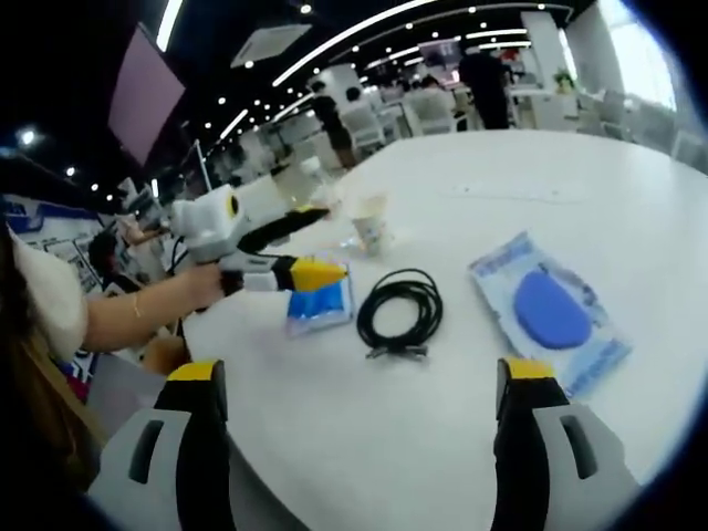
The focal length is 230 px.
<question>Tell me the distance from the viewpoint to the point at (435,362). A rough figure will do.</question>
<answer>212 mm, roughly.</answer>
<question>what depth is the snack packet near (319,310) at
A rough figure will do.</question>
<answer>It's roughly 303 mm from the lens.</answer>
<question>Could you estimate how far the cup near (371,227) is from the camera? A rough figure will do.</question>
<answer>It's roughly 349 mm from the lens.</answer>
<question>What's the straight distance from the point at (208,179) over to the snack packet near (319,310)? A rough figure will do.</question>
<answer>Around 557 mm, point to point.</answer>
<question>camera to the wipes pack near (550,313) distance pls
A rough figure will do.</question>
<answer>Roughly 178 mm from the viewpoint.</answer>
